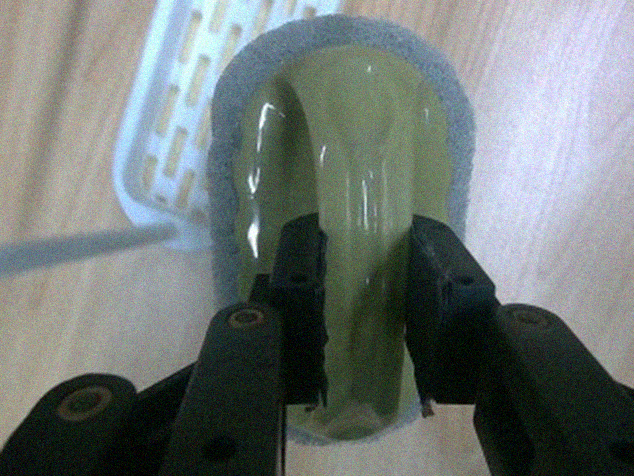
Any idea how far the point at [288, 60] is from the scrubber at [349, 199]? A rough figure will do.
2 inches.
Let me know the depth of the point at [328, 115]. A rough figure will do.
4 inches.
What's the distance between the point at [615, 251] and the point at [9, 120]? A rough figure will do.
11 inches.
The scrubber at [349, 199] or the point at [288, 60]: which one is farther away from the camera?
The point at [288, 60].
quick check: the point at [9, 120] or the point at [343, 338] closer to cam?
The point at [343, 338].
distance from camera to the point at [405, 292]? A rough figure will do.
4 inches.
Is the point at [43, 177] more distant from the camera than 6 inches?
Yes.
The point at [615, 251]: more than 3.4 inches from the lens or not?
Yes.
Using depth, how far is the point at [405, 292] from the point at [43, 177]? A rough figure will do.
8 inches.
